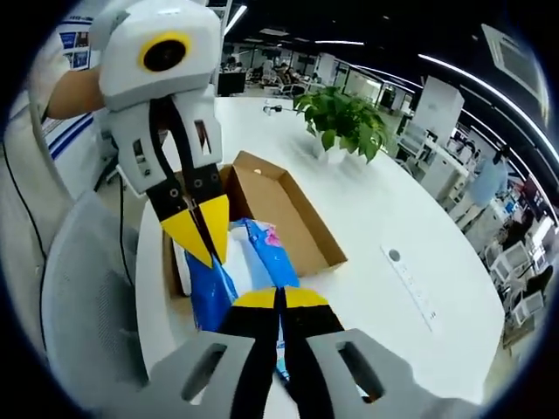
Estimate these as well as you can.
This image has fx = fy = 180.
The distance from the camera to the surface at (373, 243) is 0.432 m.
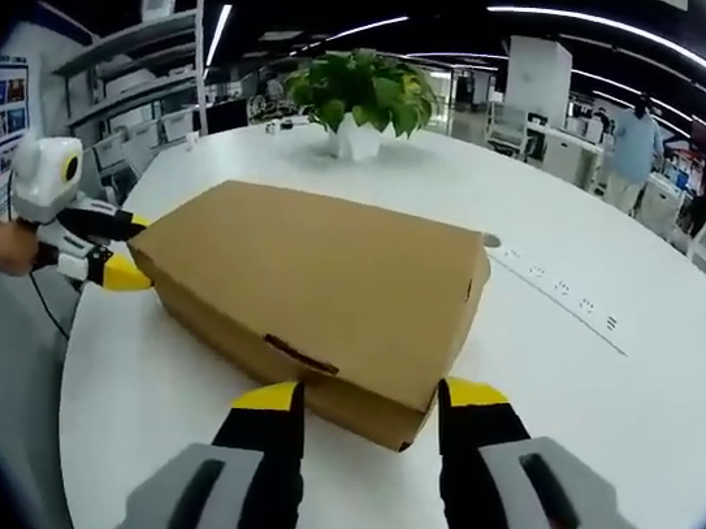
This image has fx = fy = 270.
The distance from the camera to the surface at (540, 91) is 3.456 m.
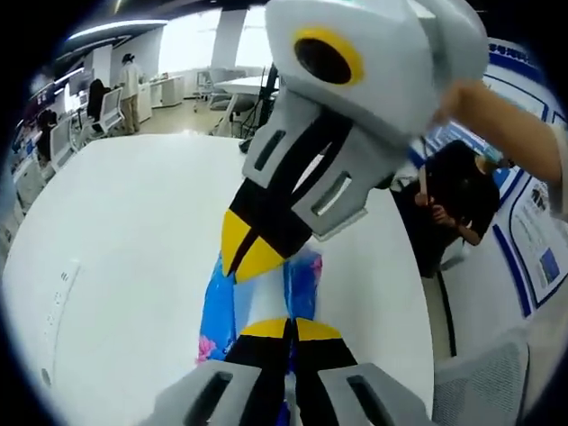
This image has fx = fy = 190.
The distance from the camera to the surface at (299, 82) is 0.068 m.
